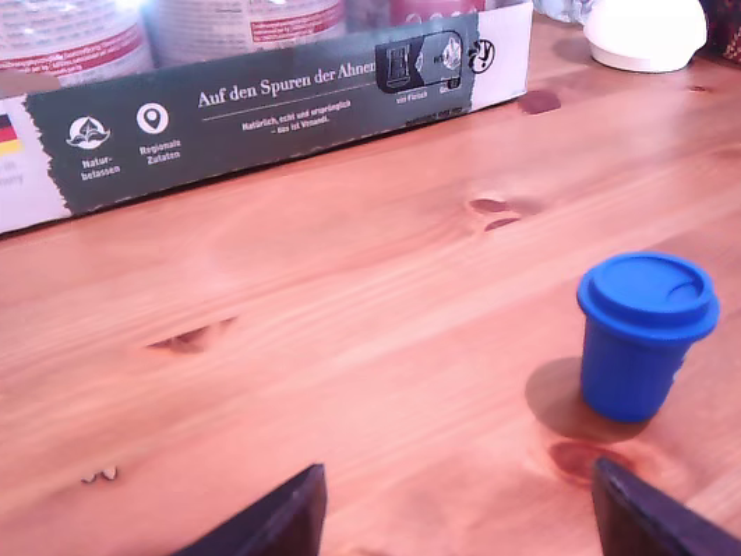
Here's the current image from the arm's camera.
Query: Tell me how wide the blue coffee capsule is.
A. 10.8 centimetres
B. 20.4 centimetres
C. 5.7 centimetres
D. 3.0 centimetres
Result: D
Query: How far does the blue coffee capsule lie from the point of view of this shot?
A. 15.6 centimetres
B. 1.7 centimetres
C. 7.4 centimetres
D. 3.5 centimetres
Result: A
Query: How long is the blue coffee capsule, as best you can tell?
A. 10.0 centimetres
B. 6.8 centimetres
C. 4.6 centimetres
D. 14.8 centimetres
Result: C
